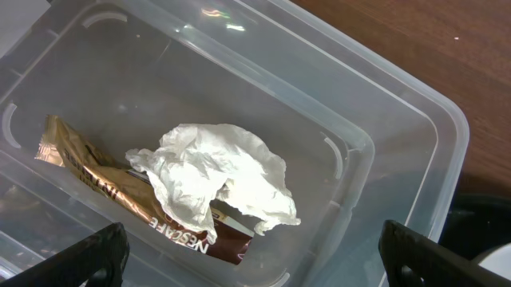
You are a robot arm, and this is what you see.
- Along the direction of approach, how far does the brown wrapper seen at 66,150 lie ahead of the tips? Reply in plain English.
- Looks like 9.4 centimeters.
- Horizontal alignment with the brown wrapper seen at 66,150 requires moving which way, left or right? Reply in plain English.
- That's left.
